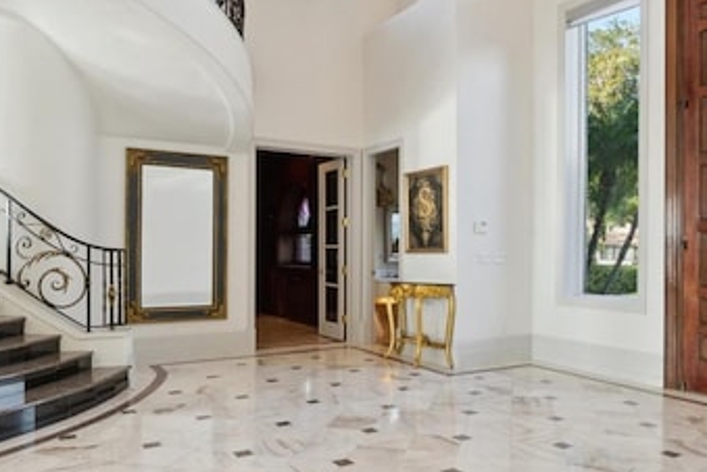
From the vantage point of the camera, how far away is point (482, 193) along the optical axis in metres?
6.43

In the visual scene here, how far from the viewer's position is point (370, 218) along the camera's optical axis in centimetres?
795

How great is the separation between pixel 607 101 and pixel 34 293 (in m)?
5.98

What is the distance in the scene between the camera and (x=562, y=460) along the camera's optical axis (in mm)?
3511

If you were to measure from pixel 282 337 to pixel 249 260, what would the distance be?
6.09 feet

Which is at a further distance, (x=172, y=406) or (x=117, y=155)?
(x=117, y=155)

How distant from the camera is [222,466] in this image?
3.48m

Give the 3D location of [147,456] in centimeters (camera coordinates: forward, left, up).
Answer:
(366, 124, -133)

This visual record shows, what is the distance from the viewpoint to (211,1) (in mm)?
5457

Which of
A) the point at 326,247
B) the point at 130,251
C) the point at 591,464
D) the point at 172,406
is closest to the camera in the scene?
the point at 591,464

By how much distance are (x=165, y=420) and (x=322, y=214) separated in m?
4.83

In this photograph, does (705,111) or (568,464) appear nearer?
(568,464)

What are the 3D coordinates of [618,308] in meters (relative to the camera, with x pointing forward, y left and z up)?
(5.79, -2.57, -0.71)

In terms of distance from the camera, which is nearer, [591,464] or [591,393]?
[591,464]

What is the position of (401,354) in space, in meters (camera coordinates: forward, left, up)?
(7.02, -0.56, -1.38)

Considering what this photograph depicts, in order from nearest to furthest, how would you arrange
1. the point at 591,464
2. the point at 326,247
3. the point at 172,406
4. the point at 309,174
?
the point at 591,464 < the point at 172,406 < the point at 326,247 < the point at 309,174

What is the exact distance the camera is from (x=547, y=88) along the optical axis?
6665 millimetres

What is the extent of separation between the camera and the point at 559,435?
4.01 meters

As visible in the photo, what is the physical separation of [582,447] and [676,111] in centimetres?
320

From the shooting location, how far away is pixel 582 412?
459 centimetres

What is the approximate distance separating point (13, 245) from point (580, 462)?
5.23 metres

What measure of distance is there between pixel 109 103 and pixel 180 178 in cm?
113

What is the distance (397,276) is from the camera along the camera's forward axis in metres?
7.76
